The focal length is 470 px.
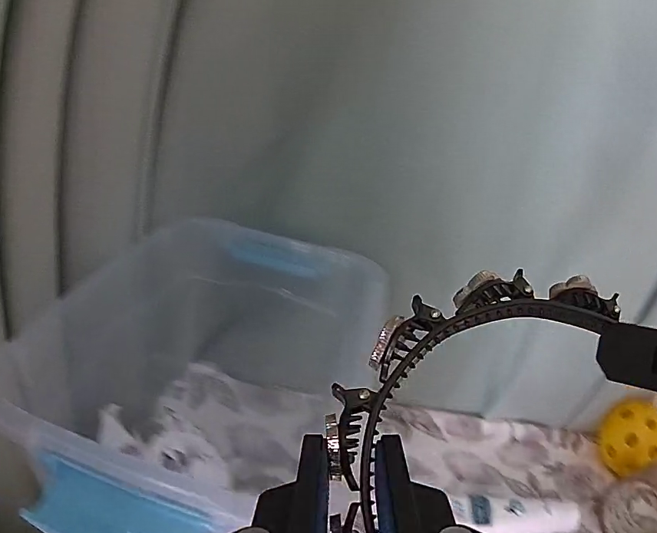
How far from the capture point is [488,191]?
0.378 m

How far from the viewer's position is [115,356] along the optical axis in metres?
0.343

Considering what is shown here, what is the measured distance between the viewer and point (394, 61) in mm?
349

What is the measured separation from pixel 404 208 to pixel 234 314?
0.656 feet

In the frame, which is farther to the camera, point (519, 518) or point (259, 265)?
point (259, 265)

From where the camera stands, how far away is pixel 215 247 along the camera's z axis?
0.444 metres

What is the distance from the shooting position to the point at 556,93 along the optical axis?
33.1cm

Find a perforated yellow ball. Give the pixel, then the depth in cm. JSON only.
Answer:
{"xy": [632, 437], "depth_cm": 41.1}

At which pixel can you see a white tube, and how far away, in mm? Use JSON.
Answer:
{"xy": [516, 516], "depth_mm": 345}

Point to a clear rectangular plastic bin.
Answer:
[193, 368]

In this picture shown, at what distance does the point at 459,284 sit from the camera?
0.417 meters

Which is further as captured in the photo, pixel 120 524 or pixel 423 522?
pixel 120 524

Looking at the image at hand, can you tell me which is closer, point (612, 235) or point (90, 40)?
point (90, 40)

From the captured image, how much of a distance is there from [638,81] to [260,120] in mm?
322

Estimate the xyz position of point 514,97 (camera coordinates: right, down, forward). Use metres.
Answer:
(0.145, -0.138, 0.340)

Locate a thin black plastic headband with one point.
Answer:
(490, 317)

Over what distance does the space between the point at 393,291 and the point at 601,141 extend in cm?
23.2

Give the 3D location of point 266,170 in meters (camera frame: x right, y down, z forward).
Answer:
(-0.055, -0.086, 0.414)

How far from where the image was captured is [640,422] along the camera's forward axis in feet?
1.354

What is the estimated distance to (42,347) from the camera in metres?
0.246

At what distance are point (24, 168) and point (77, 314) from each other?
10.5 centimetres
